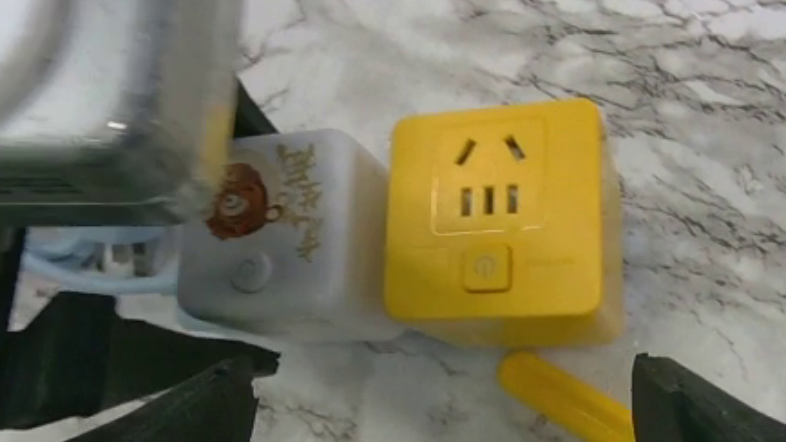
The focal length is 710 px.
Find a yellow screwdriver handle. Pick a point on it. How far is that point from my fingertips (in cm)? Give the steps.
Where the fingertips would meet: pixel (444, 377), depth ≈ 14.9 cm
Yellow screwdriver handle: pixel (567, 406), depth ≈ 24.5 cm
Forward = object depth - fingertip depth = 24.5 - 14.9 = 9.6 cm
Right of the fingertips ≈ 3.8 cm
Down from the fingertips ≈ 2.3 cm
Distance = √(forward² + right² + down²) = √(9.6² + 3.8² + 2.3²) = 10.6 cm
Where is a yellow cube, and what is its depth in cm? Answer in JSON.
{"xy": [500, 221], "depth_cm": 18.7}
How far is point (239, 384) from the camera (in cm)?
14.2
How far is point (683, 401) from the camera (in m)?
0.12
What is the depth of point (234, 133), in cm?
22.4
